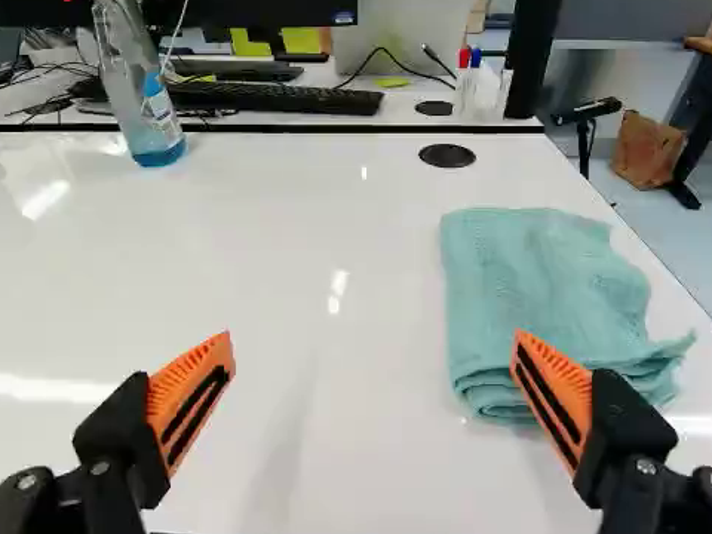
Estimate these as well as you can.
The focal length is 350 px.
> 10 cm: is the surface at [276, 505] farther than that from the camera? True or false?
True.
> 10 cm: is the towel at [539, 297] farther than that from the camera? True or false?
True.
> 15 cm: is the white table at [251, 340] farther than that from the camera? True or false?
True.
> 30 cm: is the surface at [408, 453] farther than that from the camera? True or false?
False.
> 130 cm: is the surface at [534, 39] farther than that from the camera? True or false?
False.
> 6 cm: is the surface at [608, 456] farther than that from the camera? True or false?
True.
